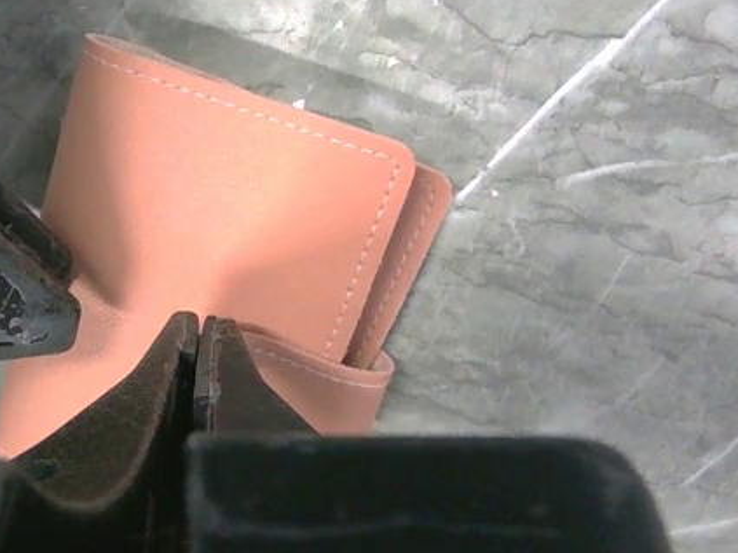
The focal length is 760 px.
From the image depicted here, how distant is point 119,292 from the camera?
0.520 ft

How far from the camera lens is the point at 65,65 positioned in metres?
0.158

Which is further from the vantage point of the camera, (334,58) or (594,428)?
(594,428)

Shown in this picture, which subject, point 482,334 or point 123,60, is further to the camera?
point 482,334

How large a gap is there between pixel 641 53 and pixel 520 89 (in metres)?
0.022

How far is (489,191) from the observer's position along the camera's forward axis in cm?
15.9

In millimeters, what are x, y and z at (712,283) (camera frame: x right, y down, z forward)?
(66, 1, 161)

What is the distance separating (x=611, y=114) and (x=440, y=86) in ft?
0.106

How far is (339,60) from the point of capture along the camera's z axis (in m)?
0.153

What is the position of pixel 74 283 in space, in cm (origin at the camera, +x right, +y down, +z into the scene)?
(-6.5, 0.2, 15.9)

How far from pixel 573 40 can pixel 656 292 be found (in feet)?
0.173

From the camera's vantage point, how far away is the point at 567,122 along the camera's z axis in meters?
0.153

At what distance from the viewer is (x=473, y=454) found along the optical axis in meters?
0.035

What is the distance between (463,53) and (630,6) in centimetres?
3.0

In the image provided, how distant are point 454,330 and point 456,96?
0.164ft

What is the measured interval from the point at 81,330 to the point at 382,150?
0.253ft

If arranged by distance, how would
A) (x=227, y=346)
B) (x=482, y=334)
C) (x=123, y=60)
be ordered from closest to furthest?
(x=227, y=346), (x=123, y=60), (x=482, y=334)

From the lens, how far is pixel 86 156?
0.153m

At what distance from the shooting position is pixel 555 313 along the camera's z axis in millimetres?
166

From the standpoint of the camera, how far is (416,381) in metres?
0.175

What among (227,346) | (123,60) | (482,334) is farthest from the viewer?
(482,334)

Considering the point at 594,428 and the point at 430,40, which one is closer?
the point at 430,40

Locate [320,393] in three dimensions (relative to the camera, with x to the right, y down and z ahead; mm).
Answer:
(-11, 25, 164)
